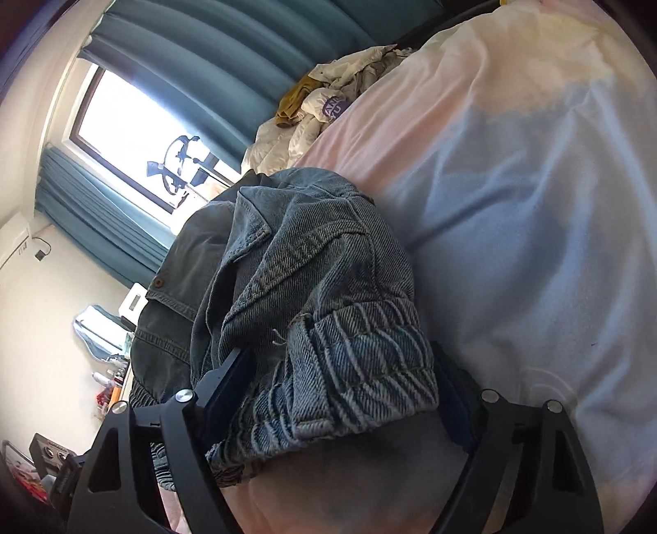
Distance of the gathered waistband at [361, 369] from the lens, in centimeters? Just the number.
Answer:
7.9
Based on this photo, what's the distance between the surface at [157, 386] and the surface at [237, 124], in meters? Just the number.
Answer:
1.377
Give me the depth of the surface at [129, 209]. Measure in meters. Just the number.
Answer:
1.249
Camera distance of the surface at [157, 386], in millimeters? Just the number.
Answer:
176
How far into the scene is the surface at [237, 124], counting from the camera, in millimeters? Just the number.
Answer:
1118
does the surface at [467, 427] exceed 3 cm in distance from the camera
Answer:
yes
